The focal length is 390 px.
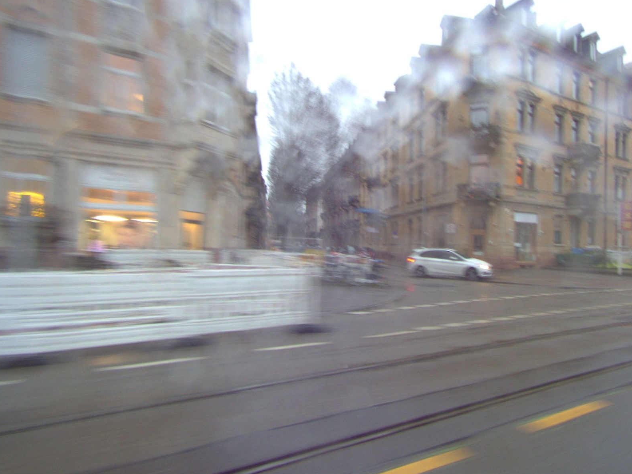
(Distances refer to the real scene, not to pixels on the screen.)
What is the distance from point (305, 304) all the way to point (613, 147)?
1455 inches

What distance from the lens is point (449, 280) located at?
2024 centimetres

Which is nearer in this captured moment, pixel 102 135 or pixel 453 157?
pixel 102 135

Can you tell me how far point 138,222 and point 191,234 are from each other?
93cm

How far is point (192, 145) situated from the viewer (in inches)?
603

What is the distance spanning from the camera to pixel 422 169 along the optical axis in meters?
32.7

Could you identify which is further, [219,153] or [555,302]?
[219,153]

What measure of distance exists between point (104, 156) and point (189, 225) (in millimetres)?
9123

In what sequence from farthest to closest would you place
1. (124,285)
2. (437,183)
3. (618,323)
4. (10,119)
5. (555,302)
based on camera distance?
(437,183), (10,119), (555,302), (618,323), (124,285)

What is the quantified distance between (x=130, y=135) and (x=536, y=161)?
25537mm

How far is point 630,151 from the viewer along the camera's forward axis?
33668mm

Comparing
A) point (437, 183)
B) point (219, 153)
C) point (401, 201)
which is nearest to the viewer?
point (219, 153)

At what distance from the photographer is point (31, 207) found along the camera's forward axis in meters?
11.0

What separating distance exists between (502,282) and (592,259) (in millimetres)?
13116

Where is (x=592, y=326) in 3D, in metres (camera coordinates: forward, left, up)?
(7.50, -5.43, -1.69)

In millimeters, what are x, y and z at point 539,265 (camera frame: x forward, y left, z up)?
(26896, -15631, -1916)

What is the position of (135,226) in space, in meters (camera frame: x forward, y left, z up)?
(7.12, 3.21, 0.18)

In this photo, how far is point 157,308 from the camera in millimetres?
7295

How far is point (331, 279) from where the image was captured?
16.5 m

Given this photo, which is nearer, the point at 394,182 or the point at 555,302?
the point at 555,302

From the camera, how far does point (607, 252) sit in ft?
87.0

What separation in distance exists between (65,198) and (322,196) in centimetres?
953

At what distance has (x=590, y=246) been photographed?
1150 inches
